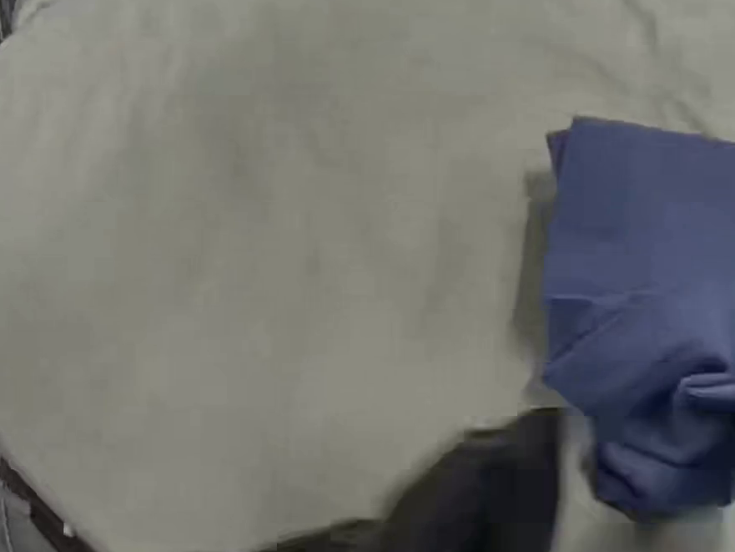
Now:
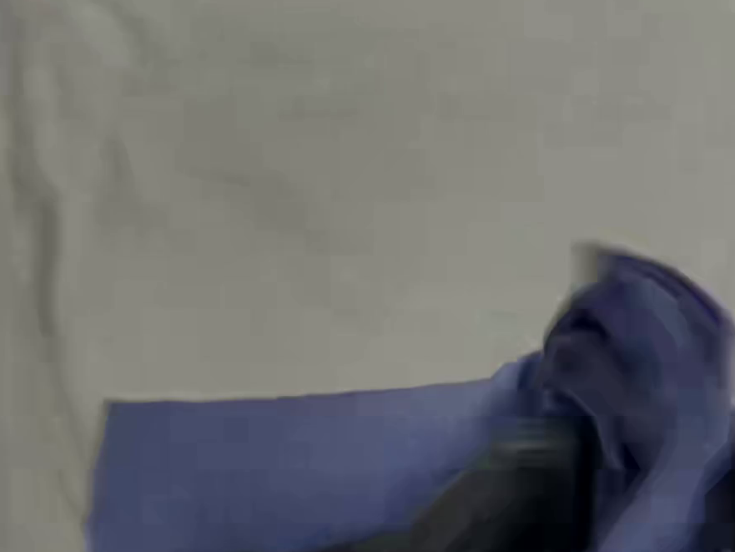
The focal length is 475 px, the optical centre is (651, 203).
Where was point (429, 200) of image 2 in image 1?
out of view
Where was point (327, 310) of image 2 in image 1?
out of view
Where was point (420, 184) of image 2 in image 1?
out of view
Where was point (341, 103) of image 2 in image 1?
out of view
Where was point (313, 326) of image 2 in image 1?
out of view
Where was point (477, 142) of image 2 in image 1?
out of view
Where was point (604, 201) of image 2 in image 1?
out of view
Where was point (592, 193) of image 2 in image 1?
out of view
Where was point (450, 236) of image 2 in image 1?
out of view
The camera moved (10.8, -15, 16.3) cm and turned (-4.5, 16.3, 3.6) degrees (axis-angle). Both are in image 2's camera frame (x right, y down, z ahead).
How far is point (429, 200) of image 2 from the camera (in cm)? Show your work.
Same point in image 1: out of view, so can't triangulate
Depth by eye ≈ 17.9 cm
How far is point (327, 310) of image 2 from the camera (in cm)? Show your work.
Same point in image 1: out of view, so can't triangulate
Depth by eye ≈ 13.3 cm
